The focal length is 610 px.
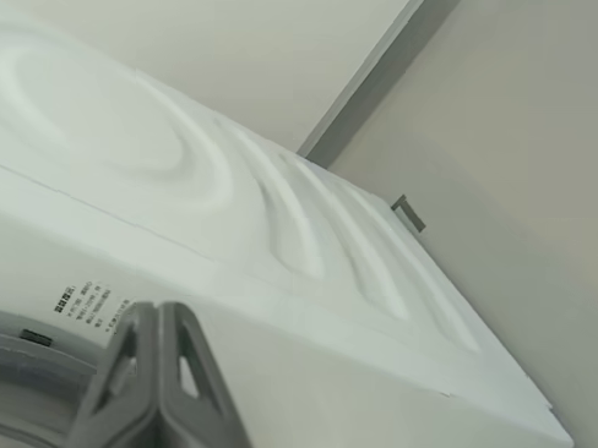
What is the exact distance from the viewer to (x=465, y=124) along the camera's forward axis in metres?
0.826

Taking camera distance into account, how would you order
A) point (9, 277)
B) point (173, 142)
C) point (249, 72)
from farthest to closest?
point (249, 72) > point (173, 142) > point (9, 277)

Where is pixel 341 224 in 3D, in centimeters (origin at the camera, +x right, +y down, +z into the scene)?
(3.5, 0.0, 57.8)

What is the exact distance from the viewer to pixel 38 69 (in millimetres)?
388

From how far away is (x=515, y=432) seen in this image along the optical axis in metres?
0.467

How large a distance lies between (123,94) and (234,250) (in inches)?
6.63

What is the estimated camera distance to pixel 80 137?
351 mm

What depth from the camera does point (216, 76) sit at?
789 mm

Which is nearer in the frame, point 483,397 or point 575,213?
point 483,397

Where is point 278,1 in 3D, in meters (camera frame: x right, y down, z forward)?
(-0.028, -0.267, 0.762)

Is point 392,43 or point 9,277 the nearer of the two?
point 9,277

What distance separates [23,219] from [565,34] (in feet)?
2.245

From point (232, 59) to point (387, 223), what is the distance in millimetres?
285

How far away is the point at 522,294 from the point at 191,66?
452mm

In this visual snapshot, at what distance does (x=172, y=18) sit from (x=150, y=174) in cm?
43.1

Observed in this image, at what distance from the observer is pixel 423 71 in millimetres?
844

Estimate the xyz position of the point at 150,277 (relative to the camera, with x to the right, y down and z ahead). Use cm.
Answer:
(-7.2, 2.5, 29.0)

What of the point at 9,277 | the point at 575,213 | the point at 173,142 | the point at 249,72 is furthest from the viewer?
the point at 249,72

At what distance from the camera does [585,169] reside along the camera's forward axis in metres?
0.655

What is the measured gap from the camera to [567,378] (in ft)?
1.824

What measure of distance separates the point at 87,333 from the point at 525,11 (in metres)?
0.738

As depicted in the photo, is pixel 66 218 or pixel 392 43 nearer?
pixel 66 218

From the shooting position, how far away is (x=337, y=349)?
0.366 meters
